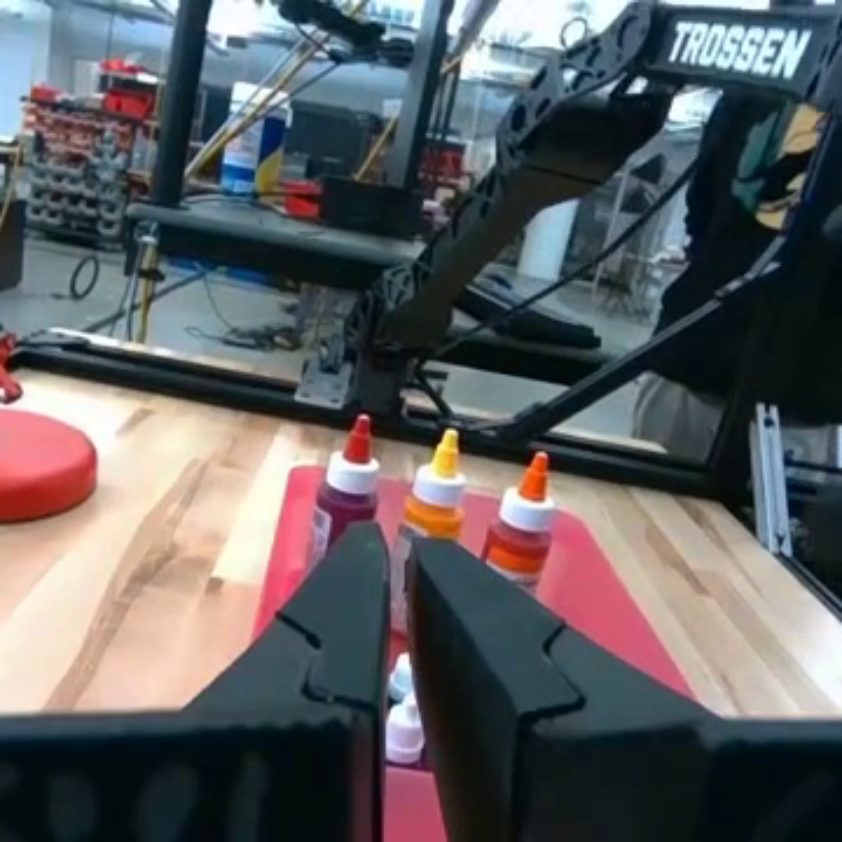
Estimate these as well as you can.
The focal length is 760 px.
Say how far the tool tip is from the red plastic tray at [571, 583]. (Unit: centimeters)
44.9 centimeters
State the distance between the gripper fingertips and the bottle at [347, 489]. (Unit: centimeters)
32.5 centimeters
